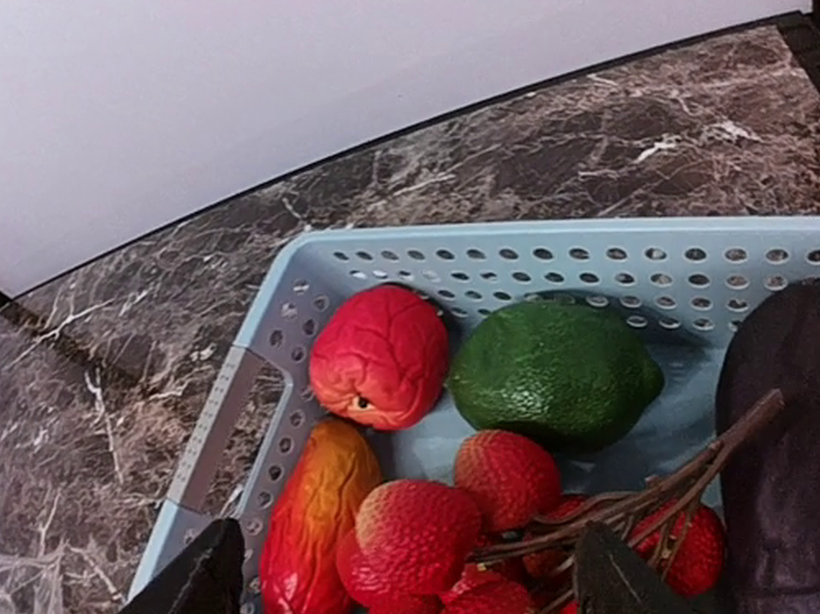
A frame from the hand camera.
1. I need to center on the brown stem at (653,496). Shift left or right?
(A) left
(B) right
(B)
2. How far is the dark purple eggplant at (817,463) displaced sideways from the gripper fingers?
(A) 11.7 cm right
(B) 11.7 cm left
(A)
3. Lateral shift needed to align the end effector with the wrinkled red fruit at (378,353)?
1.3 cm left.
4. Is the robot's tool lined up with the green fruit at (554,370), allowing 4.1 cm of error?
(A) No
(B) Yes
(A)
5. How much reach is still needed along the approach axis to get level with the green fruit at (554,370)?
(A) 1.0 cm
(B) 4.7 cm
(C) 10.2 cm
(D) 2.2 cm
(C)
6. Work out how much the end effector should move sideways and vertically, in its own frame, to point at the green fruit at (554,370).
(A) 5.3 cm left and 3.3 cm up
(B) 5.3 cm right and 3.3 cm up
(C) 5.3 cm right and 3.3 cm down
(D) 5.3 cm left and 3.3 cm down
(C)
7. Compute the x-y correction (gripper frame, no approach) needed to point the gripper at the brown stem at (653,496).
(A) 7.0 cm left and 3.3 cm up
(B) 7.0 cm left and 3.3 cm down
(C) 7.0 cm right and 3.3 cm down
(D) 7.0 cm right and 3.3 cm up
(C)
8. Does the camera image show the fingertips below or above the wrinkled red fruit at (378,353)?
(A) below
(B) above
(A)
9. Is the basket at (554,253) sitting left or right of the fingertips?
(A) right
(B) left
(A)
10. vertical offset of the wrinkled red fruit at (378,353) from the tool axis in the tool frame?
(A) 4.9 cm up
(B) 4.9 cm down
(B)
